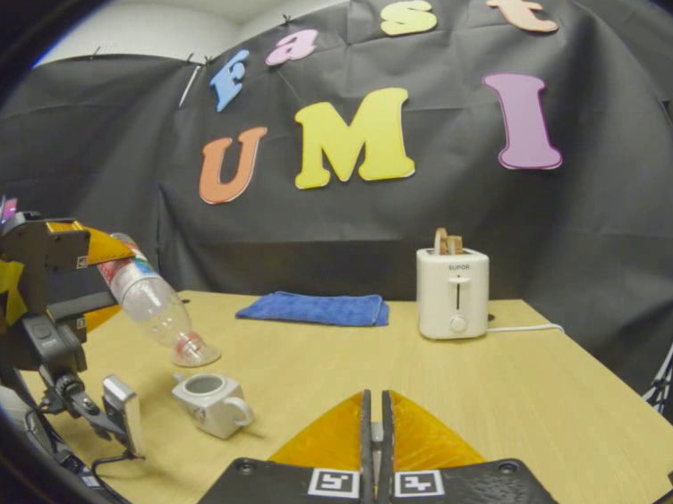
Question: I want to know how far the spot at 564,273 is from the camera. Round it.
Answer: 0.51 meters

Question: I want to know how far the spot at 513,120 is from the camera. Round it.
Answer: 0.50 meters

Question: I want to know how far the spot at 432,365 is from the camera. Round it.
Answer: 0.36 meters

